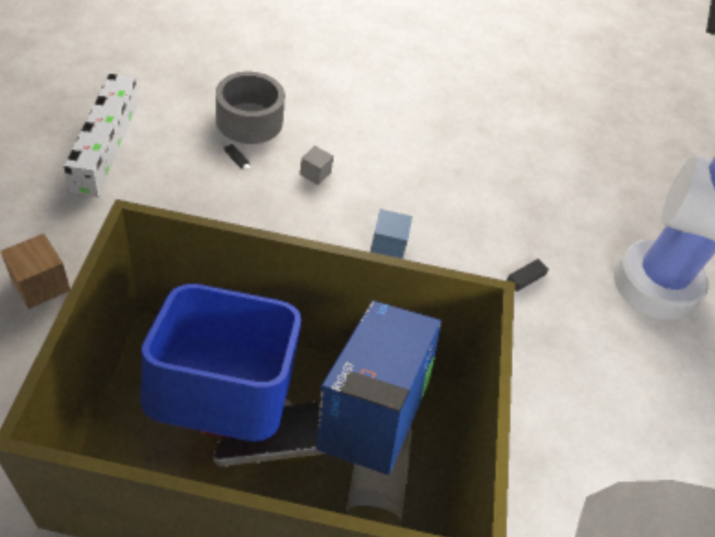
Q1. How far back from the lens is the cube at (35, 270)? Answer in meters.
A1. 0.764 meters

Q2. How far is the surface at (424, 460) from the cube at (35, 270)? Answer in meters.
A2. 0.453 meters

Q3. From the surface at (190, 220), how far is the box at (102, 135)? Answer in meters.
A3. 0.306 meters

